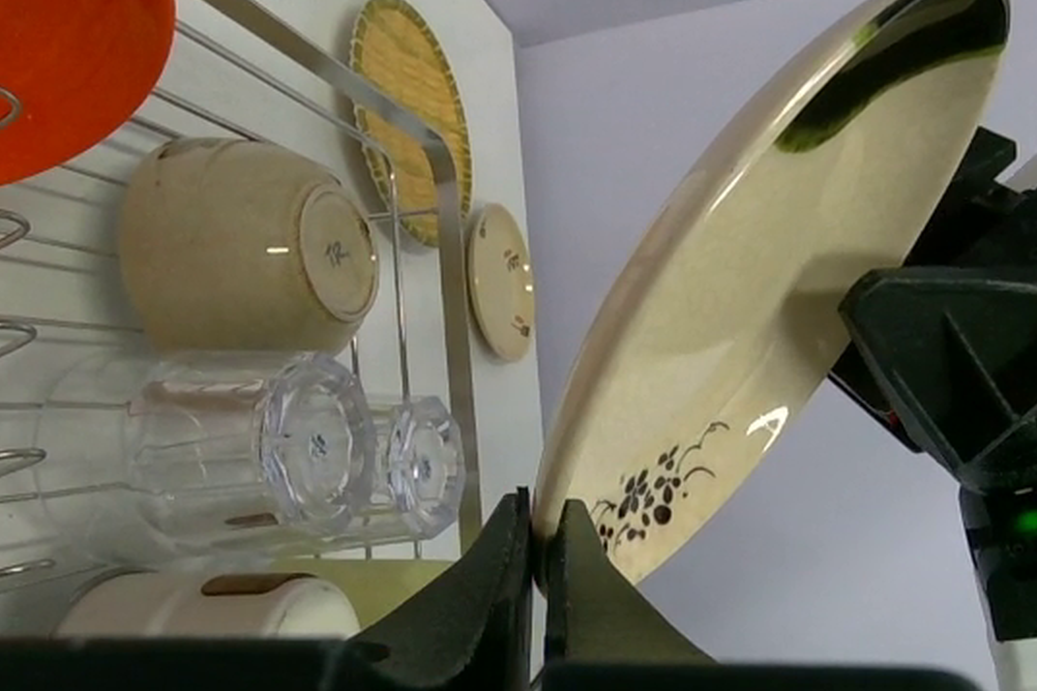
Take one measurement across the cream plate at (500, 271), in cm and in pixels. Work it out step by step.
Actual size ≈ 14.8 cm
Edges: (494, 204), (507, 358)
Size in pixels = √((507 − 494)² + (358 − 204)²) = 155 px
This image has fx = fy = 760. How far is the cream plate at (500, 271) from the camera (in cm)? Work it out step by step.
Depth = focal length × actual size ÷ size in pixels = 760 × 14.8 ÷ 155 = 72.6 cm
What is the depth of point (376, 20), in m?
0.522
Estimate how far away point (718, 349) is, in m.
0.186
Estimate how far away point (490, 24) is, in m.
0.773
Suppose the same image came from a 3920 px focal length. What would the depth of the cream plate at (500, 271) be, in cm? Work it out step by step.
Depth = focal length × actual size ÷ size in pixels = 3920 × 14.8 ÷ 155 = 374.3 cm
